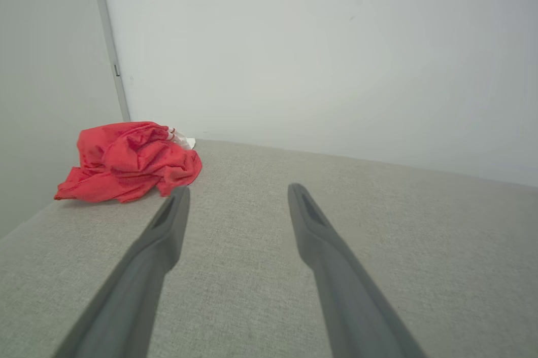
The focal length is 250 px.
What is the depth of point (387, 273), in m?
0.24
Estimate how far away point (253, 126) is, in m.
0.73
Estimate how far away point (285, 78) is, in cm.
64.5
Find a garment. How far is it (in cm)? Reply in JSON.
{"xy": [133, 158], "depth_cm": 31.0}
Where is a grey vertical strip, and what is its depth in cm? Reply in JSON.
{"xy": [120, 93], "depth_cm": 77.6}
